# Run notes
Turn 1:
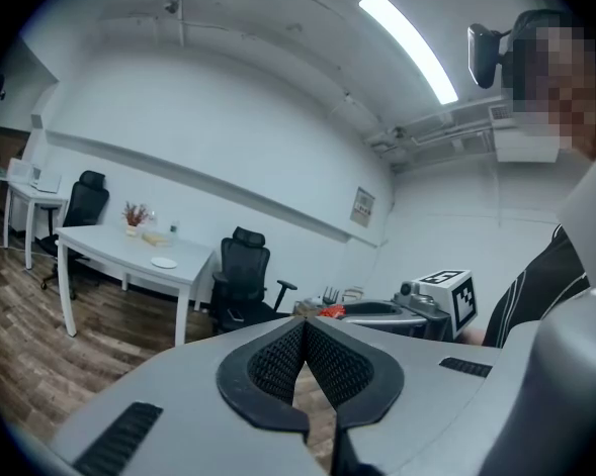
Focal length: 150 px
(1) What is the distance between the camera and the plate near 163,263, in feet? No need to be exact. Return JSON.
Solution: {"estimate_ft": 2}
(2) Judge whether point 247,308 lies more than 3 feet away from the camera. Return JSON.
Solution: {"estimate": true}
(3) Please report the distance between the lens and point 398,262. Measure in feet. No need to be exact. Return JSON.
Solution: {"estimate_ft": 7}
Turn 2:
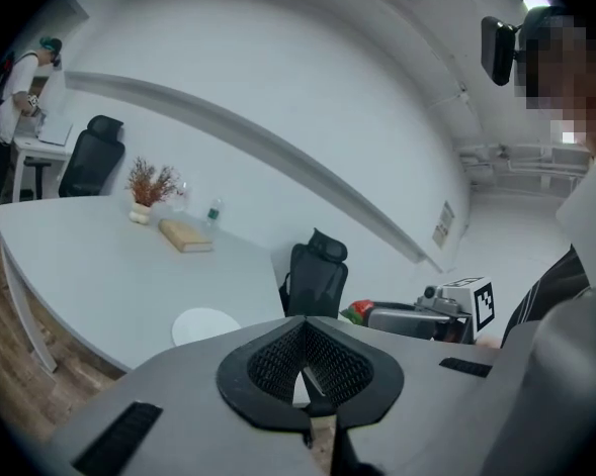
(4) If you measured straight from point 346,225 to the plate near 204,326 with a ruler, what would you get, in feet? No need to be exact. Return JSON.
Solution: {"estimate_ft": 4}
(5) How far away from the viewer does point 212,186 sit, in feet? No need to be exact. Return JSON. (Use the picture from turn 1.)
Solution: {"estimate_ft": 5}
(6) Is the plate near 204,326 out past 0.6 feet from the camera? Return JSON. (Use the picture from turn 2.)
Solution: {"estimate": true}
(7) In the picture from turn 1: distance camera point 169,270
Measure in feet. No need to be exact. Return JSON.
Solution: {"estimate_ft": 2}
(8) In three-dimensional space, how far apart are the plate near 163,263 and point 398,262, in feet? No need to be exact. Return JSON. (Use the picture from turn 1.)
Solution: {"estimate_ft": 9}
